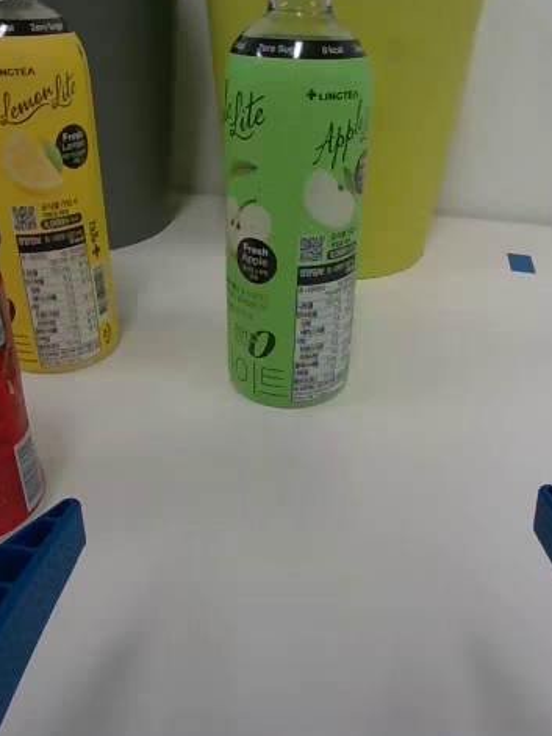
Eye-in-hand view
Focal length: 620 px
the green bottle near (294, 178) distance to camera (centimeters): 24.3
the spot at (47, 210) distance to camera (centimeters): 28.4
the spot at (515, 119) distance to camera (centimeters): 51.0
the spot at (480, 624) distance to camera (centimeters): 21.1
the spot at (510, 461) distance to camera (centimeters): 28.0
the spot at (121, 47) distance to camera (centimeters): 40.3
